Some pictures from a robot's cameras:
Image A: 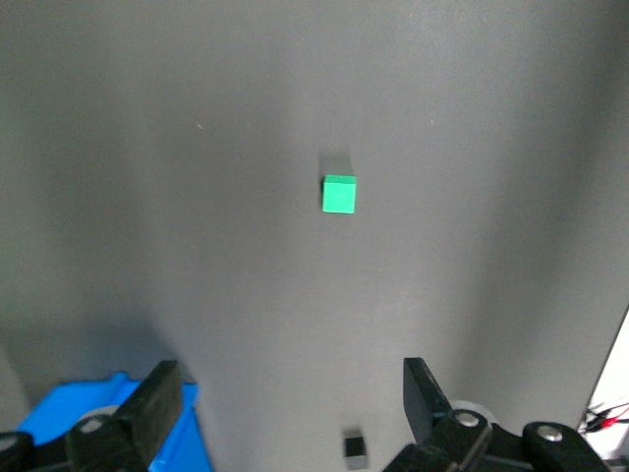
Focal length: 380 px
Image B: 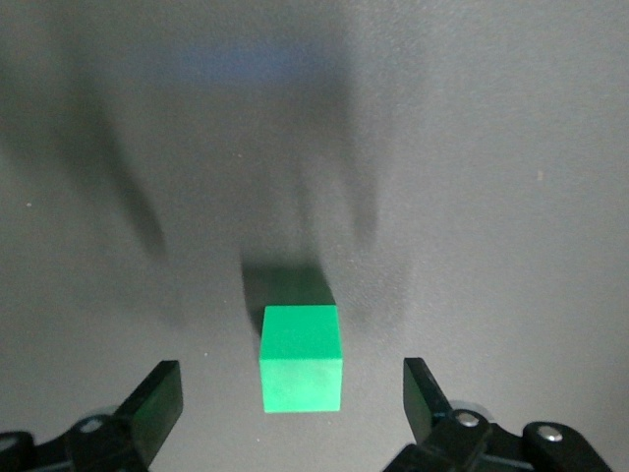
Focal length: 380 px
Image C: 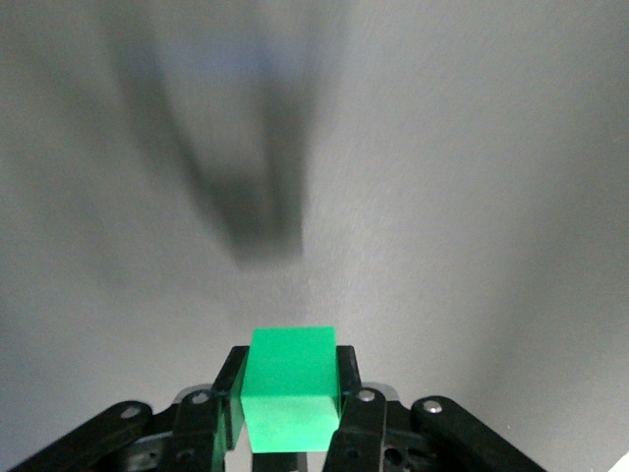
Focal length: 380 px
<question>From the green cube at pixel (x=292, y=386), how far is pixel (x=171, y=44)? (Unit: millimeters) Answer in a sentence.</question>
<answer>It comes to 132 mm.</answer>
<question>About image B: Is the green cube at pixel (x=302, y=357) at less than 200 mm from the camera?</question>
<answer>Yes</answer>
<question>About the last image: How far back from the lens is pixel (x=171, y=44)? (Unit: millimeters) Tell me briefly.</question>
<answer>Roughly 139 mm from the viewpoint.</answer>
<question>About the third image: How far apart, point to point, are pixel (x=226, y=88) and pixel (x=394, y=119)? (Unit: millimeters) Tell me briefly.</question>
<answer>Around 71 mm.</answer>
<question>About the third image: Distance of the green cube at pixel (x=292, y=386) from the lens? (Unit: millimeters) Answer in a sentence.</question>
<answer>The green cube at pixel (x=292, y=386) sits about 135 mm away.</answer>
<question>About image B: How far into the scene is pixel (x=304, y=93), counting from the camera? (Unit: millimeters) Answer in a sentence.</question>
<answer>Pixel (x=304, y=93) sits about 135 mm away.</answer>
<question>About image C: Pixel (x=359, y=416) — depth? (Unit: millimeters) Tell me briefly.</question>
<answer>Depth: 107 mm.</answer>
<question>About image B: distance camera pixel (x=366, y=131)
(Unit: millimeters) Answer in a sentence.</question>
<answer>That's 142 mm.</answer>
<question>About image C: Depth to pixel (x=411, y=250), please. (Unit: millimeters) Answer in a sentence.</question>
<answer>The depth is 205 mm.</answer>
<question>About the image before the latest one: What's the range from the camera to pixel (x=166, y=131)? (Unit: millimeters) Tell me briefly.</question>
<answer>Close to 140 mm.</answer>
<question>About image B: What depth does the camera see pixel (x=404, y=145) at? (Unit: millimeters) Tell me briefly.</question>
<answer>About 145 mm from the camera.</answer>
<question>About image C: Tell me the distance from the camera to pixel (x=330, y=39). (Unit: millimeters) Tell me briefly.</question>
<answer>143 mm or so.</answer>
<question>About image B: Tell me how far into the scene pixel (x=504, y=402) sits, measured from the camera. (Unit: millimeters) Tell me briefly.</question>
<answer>Close to 229 mm.</answer>
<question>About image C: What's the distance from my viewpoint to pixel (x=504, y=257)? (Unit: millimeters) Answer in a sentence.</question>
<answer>Pixel (x=504, y=257) sits about 214 mm away.</answer>
